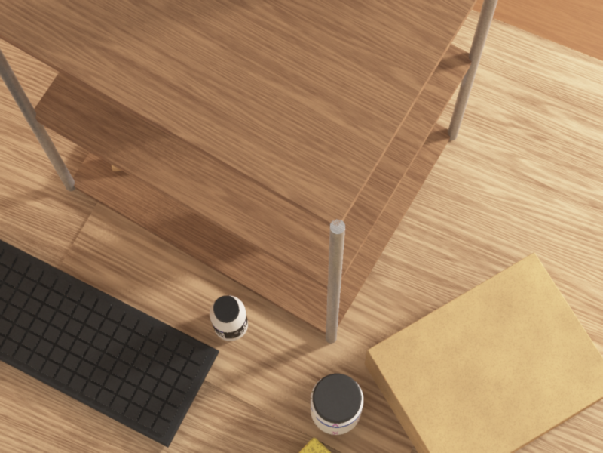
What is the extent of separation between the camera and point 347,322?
5.682 feet

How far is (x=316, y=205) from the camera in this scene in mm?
1234

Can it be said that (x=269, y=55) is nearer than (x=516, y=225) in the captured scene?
Yes

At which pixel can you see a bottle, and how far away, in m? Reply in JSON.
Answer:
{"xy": [228, 318], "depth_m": 1.640}

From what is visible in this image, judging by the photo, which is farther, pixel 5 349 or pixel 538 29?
pixel 538 29

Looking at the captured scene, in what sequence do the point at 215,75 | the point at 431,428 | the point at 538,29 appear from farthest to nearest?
the point at 538,29
the point at 431,428
the point at 215,75

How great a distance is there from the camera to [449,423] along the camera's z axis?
160.3 cm

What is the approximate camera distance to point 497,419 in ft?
5.261

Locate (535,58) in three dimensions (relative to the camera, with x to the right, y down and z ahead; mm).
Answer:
(301, -216, 1823)

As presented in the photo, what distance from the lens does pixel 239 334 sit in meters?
1.703

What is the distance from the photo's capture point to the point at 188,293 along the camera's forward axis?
1743 mm

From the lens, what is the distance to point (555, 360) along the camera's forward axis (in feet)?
5.317

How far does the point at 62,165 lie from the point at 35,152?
0.403ft

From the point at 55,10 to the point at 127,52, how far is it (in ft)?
0.258

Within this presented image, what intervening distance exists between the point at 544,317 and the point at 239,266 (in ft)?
1.232

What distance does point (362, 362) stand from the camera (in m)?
1.719

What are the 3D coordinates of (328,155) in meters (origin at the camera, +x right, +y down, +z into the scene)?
(0.024, -0.063, 1.246)

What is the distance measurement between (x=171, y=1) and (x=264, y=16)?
0.085m
